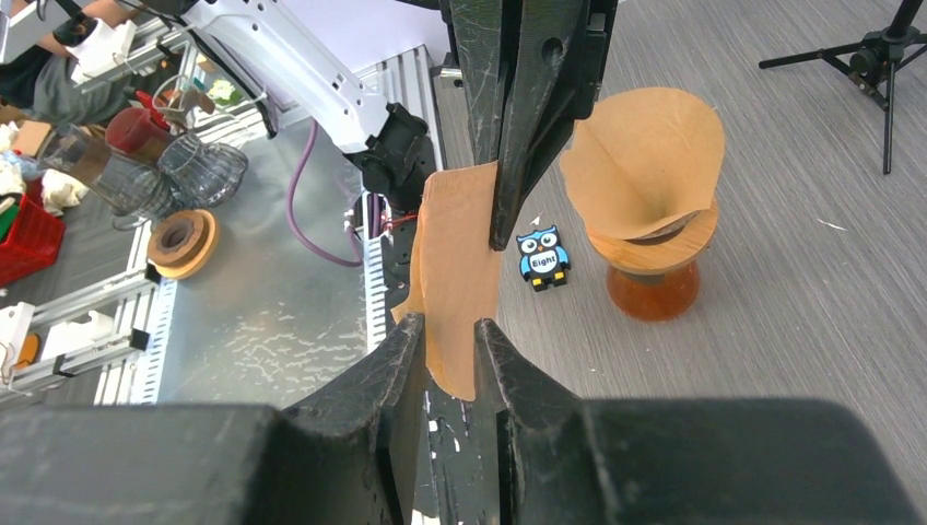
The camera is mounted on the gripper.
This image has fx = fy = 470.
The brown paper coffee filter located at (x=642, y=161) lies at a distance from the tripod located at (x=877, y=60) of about 31cm.
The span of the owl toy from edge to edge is 5cm.
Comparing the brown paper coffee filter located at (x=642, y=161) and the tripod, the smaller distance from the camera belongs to the brown paper coffee filter.
